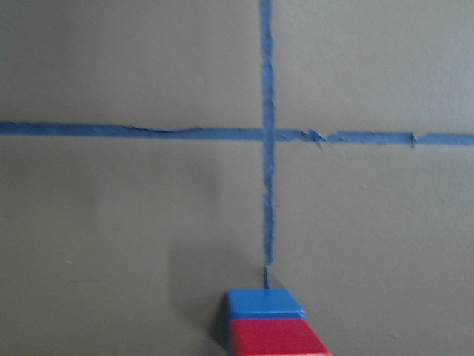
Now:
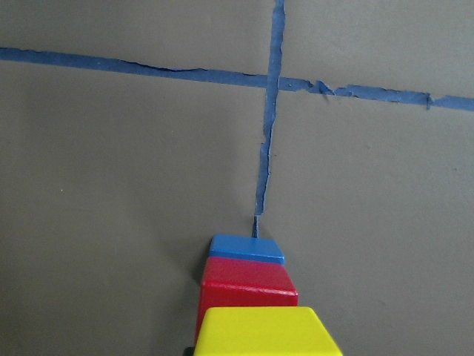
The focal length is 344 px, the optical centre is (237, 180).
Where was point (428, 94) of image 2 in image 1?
[411, 133]
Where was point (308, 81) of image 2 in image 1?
[301, 131]
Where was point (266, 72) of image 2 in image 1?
[261, 126]
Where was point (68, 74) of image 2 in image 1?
[65, 144]
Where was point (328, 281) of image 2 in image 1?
[340, 322]
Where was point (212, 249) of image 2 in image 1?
[231, 310]
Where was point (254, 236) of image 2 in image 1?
[266, 287]
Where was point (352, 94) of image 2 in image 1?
[343, 140]
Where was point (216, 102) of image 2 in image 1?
[216, 159]
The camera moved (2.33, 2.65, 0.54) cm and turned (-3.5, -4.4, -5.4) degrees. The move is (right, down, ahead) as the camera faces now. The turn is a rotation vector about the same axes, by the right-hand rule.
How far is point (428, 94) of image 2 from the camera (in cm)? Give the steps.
Same point in image 1: (411, 133)
Lens distortion: small
With the camera's turn undone = (411, 133) rotated by (3.5, 4.4, 5.4) degrees = (452, 128)
Parallax in y = 128 - 94 = 34 px
Pixels from centre = 128 - 180 = -52 px
Depth = (focal length * move down - pixels from centre * move ahead) / parallax = (344 * 2.65 - (-52) * 0.54) / 34 = (911.6 - (-28.08)) / 34 = 939.68 / 34 = 27.6 cm
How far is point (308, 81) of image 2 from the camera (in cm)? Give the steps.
Same point in image 1: (301, 131)
Lens distortion: small
With the camera's turn undone = (301, 131) rotated by (3.5, 4.4, 5.4) degrees = (335, 116)
Parallax in y = 116 - 81 = 35 px
Pixels from centre = 116 - 180 = -64 px
Depth = (focal length * move down - pixels from centre * move ahead) / parallax = (344 * 2.65 - (-64) * 0.54) / 35 = (911.6 - (-34.56)) / 35 = 946.16 / 35 = 27.0 cm
